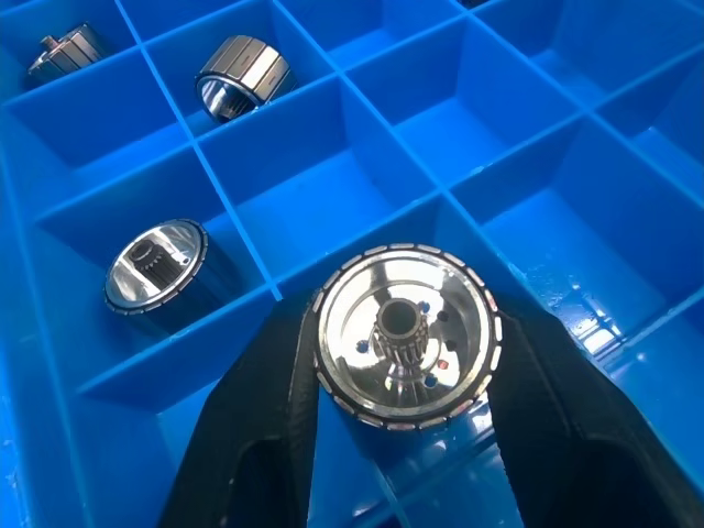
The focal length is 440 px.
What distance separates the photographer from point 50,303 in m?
0.106

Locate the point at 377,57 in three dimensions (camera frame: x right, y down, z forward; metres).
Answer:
(0.008, -0.070, 0.144)

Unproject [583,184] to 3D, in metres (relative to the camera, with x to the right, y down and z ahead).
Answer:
(0.073, -0.026, 0.136)

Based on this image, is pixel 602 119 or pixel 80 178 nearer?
pixel 602 119

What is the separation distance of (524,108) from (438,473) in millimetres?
119

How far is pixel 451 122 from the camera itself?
16.9 centimetres

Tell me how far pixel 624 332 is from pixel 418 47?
0.114 metres

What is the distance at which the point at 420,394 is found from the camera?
8.5cm

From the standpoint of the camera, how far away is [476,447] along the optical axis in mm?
106

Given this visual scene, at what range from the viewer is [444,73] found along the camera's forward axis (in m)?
0.163

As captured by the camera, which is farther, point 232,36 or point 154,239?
point 232,36

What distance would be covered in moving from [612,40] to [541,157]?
6.9cm

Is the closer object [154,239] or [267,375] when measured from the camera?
[267,375]

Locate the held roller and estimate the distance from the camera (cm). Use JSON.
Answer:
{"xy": [404, 333], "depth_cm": 8.7}

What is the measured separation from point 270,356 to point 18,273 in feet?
0.235

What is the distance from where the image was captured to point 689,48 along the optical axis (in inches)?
5.41

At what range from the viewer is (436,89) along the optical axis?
168 millimetres

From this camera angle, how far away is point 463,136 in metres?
0.165
